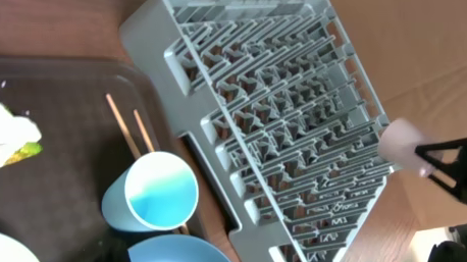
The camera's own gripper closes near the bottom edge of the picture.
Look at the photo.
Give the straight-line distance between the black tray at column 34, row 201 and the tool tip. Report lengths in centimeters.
31.7 centimeters, roughly.
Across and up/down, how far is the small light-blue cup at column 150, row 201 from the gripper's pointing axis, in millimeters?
You'd move 150 millimeters to the left and 154 millimeters down.
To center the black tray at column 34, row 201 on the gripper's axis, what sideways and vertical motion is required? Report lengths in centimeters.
Aligning the claw with the black tray at column 34, row 201 in the end effector's frame takes 23.4 centimeters to the left and 11.5 centimeters down.
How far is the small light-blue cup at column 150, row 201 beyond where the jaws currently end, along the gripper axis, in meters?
0.235 meters along the approach axis.
